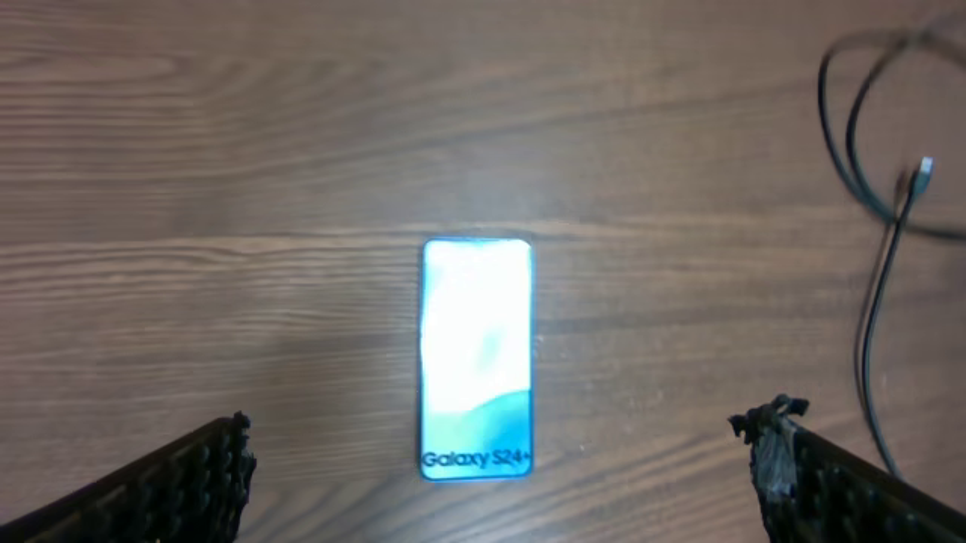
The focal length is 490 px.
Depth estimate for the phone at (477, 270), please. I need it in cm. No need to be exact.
Approximately 34cm.

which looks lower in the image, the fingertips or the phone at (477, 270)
The fingertips.

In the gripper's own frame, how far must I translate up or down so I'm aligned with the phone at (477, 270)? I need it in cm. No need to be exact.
Down by 7cm.

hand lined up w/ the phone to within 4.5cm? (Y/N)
N

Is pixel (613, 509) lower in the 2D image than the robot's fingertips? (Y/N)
Y.

